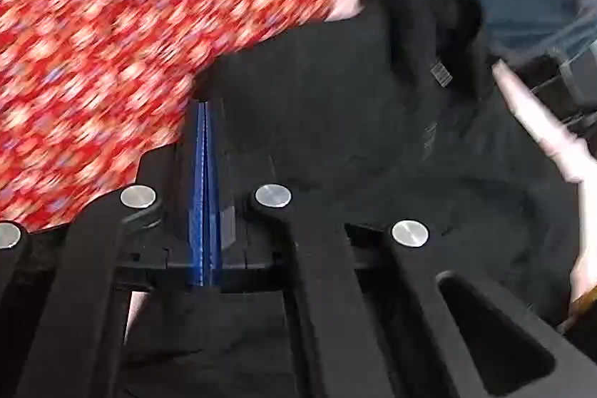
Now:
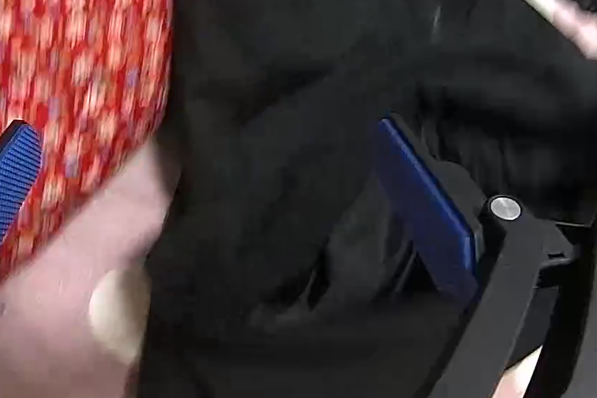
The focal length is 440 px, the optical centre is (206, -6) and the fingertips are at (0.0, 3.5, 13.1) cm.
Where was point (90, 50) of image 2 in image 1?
[99, 153]
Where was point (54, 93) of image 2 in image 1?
[60, 191]
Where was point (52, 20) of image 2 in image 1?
[65, 116]
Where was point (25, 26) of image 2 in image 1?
[38, 117]
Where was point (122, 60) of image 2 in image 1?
[128, 167]
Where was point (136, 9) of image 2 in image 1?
[149, 115]
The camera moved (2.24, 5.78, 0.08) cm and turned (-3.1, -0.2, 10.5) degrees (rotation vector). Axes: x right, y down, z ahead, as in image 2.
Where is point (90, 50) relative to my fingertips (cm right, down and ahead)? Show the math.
In image 1: (99, 153)
Lens distortion: too large to triangulate
Depth by eye ~ 25.4 cm
Right of the camera ~ -6.9 cm
Down from the camera ~ 3.3 cm
From the fingertips = (right, down, depth) - fingertips = (-6.9, 3.3, 25.4) - (0.0, 3.5, 13.1) = (-6.9, -0.2, 12.3) cm
Would the fingertips close on that exact spot? no
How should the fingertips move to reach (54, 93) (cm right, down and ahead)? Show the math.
In image 1: (60, 191)
Lens distortion: too large to triangulate
Depth by eye ~ 23.8 cm
Right of the camera ~ -8.8 cm
Down from the camera ~ 5.7 cm
From the fingertips = (right, down, depth) - fingertips = (-8.8, 5.7, 23.8) - (0.0, 3.5, 13.1) = (-8.8, 2.2, 10.7) cm
Would the fingertips close on that exact spot? no
